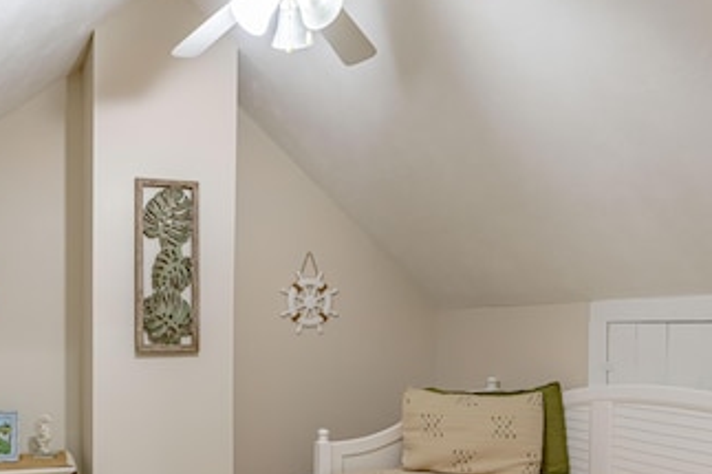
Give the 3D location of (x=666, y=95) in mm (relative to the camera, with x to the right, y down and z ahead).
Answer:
(886, -403, 2285)

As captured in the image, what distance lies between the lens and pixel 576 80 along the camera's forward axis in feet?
7.94

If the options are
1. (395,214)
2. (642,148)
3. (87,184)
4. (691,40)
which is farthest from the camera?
(395,214)

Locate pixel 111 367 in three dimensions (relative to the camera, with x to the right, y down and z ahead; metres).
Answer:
(-1.07, 0.57, 2.81)

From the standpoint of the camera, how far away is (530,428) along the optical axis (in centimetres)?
315

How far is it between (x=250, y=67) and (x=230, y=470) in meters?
1.98

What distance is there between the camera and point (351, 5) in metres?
2.77

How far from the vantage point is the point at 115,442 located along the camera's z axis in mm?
2780

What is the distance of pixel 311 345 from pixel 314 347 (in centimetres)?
2

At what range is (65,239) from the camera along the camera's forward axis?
3.22m

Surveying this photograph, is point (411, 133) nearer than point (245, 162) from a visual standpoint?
Yes

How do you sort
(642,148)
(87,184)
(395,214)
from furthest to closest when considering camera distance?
(395,214) > (87,184) > (642,148)

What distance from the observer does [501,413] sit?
319 cm

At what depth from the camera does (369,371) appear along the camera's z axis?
400 centimetres

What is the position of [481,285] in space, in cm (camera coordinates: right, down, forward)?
(63, 27, 379)

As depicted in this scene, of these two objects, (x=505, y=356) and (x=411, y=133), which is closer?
(x=411, y=133)

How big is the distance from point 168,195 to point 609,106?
68.8 inches

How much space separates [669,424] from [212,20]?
231 centimetres

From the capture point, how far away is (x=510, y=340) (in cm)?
374

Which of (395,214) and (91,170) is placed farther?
(395,214)

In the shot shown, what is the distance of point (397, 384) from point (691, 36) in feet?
8.29

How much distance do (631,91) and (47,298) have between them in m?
2.58

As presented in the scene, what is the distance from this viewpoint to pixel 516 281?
355cm
